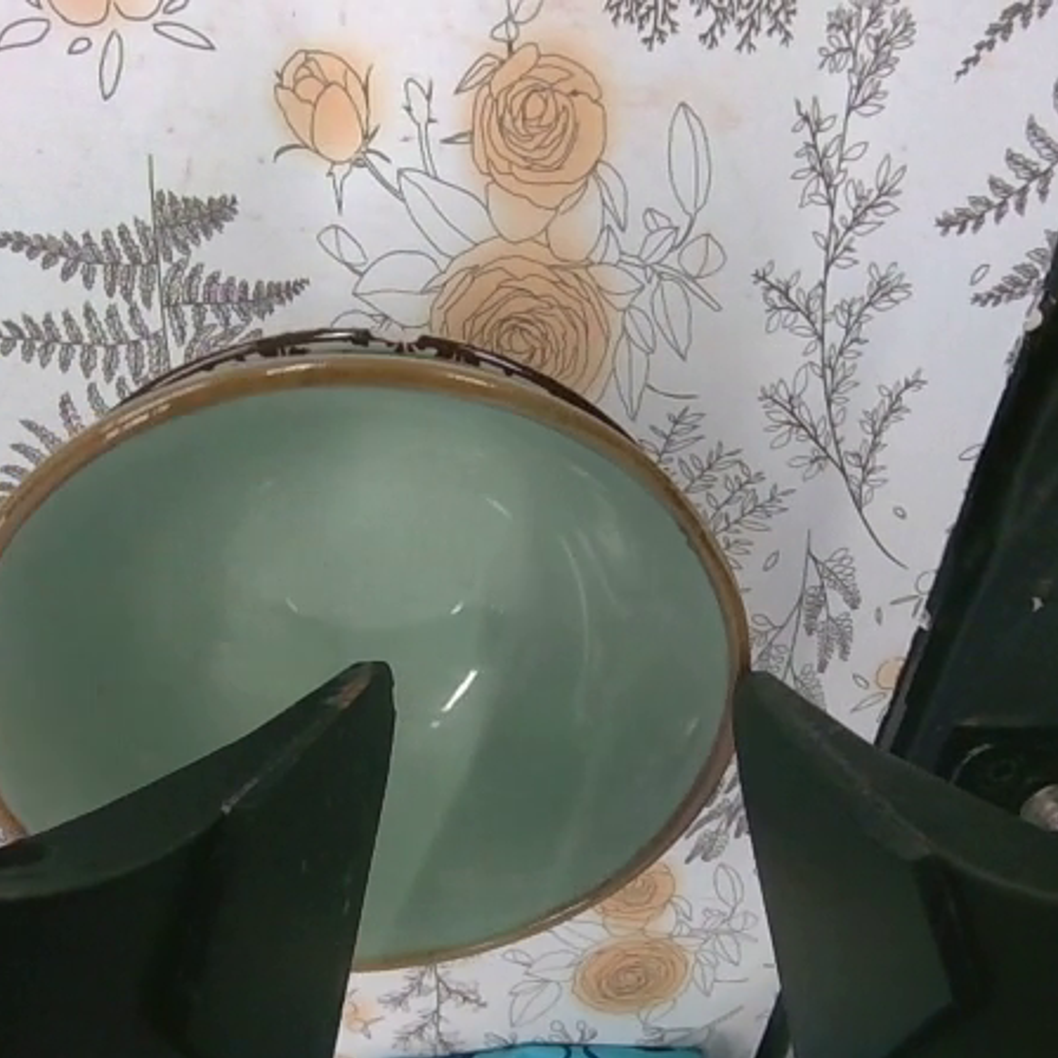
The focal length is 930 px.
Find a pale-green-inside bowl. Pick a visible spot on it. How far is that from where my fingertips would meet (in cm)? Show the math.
Where the fingertips would meet: pixel (561, 687), depth: about 14.9 cm
Pale-green-inside bowl: pixel (501, 624), depth: about 16.4 cm
Ahead = object depth - fingertip depth = 16.4 - 14.9 = 1.5 cm
Right of the fingertips: about -1.1 cm
Down from the fingertips: about -0.9 cm
Straight-line distance = sqrt(ahead^2 + right^2 + down^2) = sqrt(1.5^2 + (-1.1)^2 + (-0.9)^2) = 2.1 cm
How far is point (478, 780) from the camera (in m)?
0.17
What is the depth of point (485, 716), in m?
0.17
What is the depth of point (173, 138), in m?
0.17
